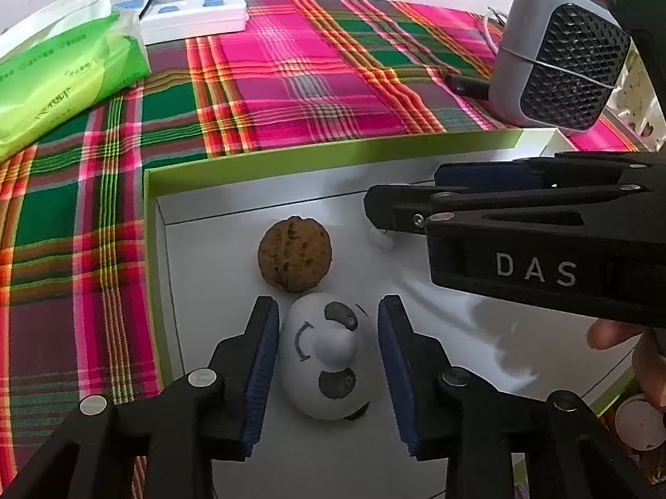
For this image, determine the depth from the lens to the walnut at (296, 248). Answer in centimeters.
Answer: 13.4 cm
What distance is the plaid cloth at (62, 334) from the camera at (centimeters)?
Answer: 11.7 cm
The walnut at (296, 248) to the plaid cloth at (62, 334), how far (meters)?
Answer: 0.105 m
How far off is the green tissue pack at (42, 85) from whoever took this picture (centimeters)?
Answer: 17.2 cm
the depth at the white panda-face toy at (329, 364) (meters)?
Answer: 0.108 m
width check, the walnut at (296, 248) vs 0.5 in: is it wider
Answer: yes
